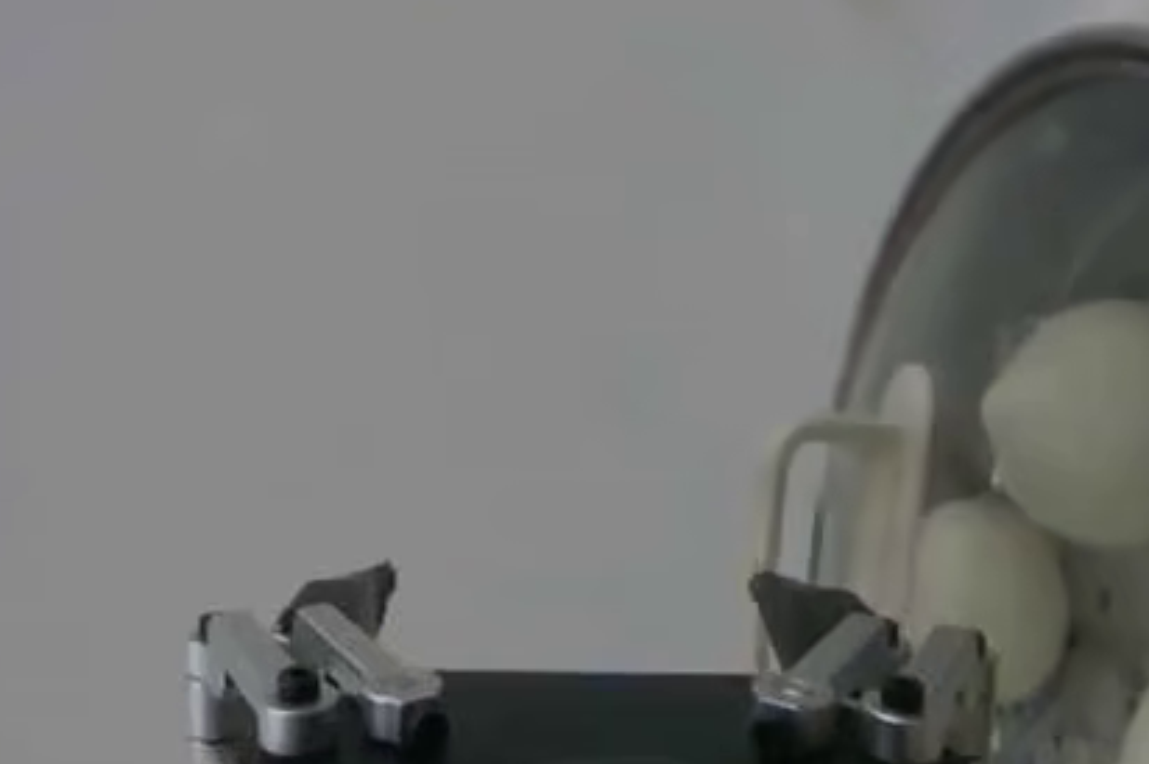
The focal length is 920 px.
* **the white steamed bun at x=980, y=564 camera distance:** 34.0cm
